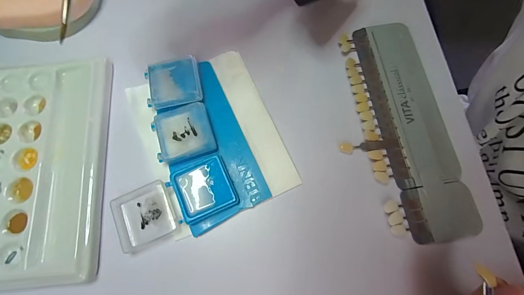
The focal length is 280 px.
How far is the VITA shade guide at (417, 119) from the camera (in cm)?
22.7
